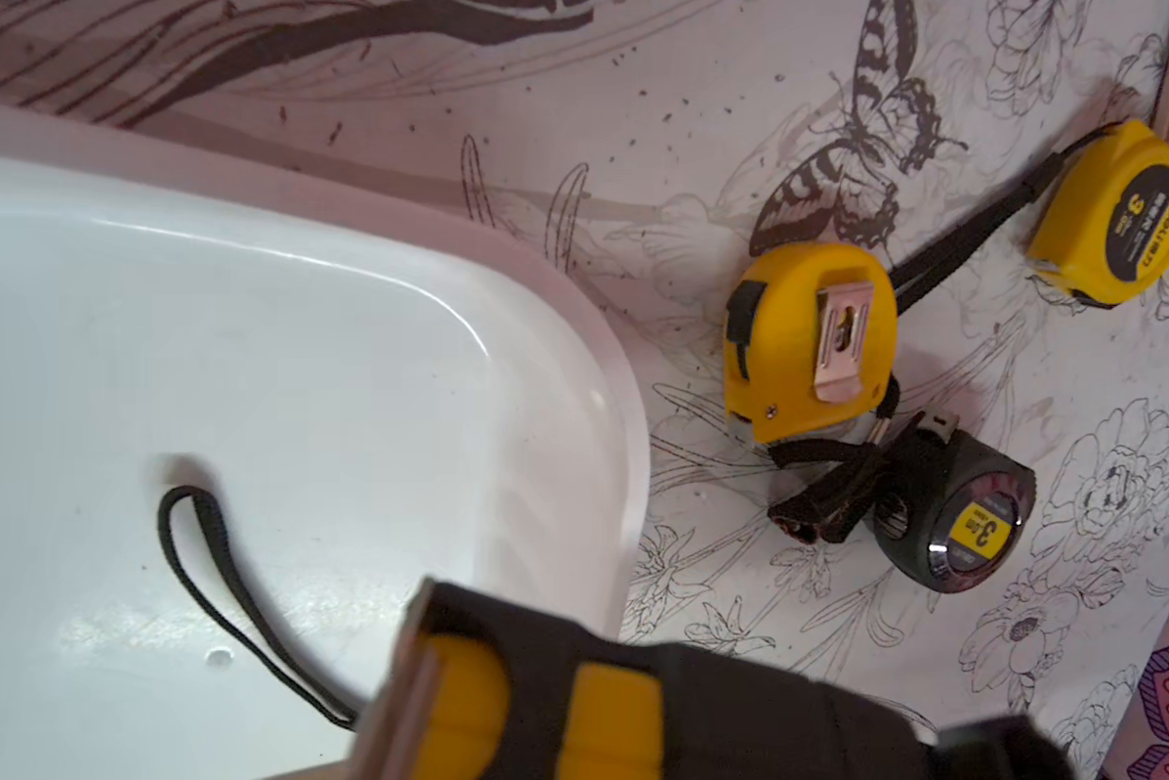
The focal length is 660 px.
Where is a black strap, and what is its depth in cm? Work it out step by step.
Position in the image: (296, 676)
Endpoints: (166, 493), (303, 699)
Size in the image = sqrt((303 - 166)^2 + (699 - 493)^2) = 247 px
True size ≈ 6.5 cm
Depth = focal length * true size / size in the image = 660 * 6.5 / 247 = 17.4 cm
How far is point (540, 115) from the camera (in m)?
0.17
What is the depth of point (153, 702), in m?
0.17
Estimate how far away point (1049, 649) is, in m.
0.39
